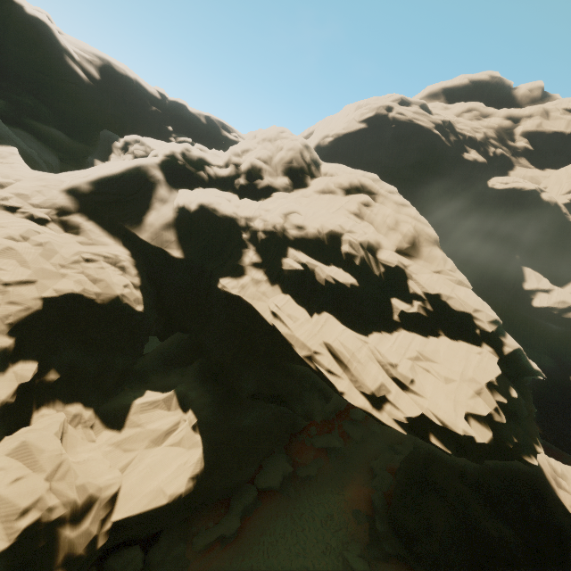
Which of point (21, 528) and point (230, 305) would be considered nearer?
point (21, 528)

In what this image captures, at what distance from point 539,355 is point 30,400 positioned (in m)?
61.5

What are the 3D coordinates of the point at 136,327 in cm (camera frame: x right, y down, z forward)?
(-1089, 309, 2081)

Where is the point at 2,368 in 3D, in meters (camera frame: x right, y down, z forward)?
(-13.14, 3.83, 13.24)

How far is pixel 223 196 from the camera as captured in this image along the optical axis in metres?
26.2

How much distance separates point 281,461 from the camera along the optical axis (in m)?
24.9

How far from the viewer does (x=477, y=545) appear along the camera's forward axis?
20.2 m

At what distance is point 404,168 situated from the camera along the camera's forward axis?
61.8 m

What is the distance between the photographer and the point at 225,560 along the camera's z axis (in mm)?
17141

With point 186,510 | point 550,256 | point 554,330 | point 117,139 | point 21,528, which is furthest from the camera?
point 550,256

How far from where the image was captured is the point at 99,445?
15.2 meters

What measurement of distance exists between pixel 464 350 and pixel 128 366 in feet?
71.2

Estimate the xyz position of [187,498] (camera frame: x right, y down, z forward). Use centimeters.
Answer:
(-554, 1206, 1619)

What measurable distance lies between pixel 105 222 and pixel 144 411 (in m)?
15.0

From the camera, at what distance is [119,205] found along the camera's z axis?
2395cm

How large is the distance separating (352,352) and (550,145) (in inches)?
3287

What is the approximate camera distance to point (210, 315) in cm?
2425

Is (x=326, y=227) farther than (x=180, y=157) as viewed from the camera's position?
No

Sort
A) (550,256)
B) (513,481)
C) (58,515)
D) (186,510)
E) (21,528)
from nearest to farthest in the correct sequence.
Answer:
(21,528), (58,515), (186,510), (513,481), (550,256)

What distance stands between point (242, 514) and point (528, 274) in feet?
191

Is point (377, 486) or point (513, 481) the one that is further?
point (377, 486)

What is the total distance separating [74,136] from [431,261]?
46256mm

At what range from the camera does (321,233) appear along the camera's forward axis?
20.9 m
